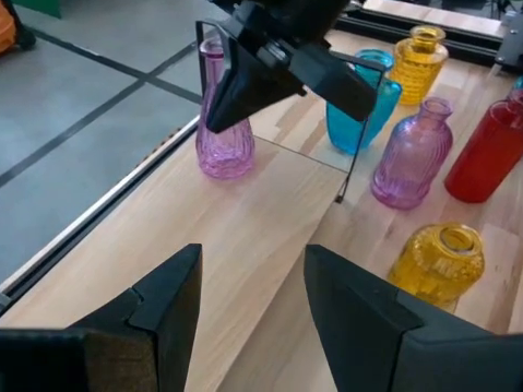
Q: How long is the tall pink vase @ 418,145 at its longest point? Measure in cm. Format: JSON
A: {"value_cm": 13.1}
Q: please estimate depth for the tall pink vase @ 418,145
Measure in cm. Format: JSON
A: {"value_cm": 36.7}
